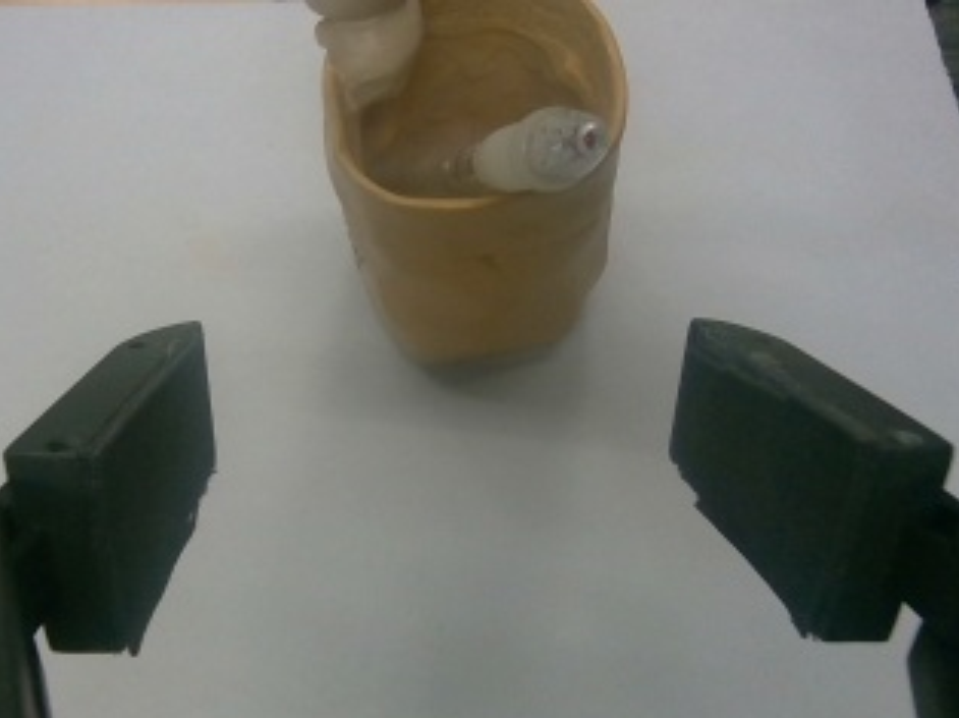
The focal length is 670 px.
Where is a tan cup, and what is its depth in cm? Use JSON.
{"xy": [481, 267], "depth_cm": 14.9}
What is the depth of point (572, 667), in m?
0.161
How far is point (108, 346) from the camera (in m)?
0.218
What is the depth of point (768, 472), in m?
0.084
